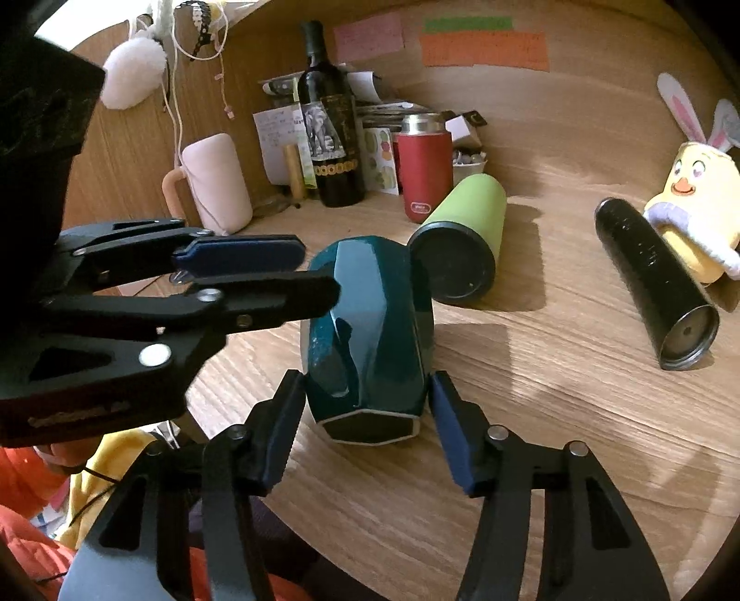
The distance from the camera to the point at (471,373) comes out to 15.8 cm.
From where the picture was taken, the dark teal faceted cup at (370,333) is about 11.3 cm away.
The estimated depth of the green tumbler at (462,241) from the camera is 17.3 cm.
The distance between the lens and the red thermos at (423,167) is 27.6 cm.
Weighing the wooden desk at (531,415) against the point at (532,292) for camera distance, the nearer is the wooden desk at (531,415).
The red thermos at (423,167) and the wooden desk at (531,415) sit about 25.8 cm from each other.
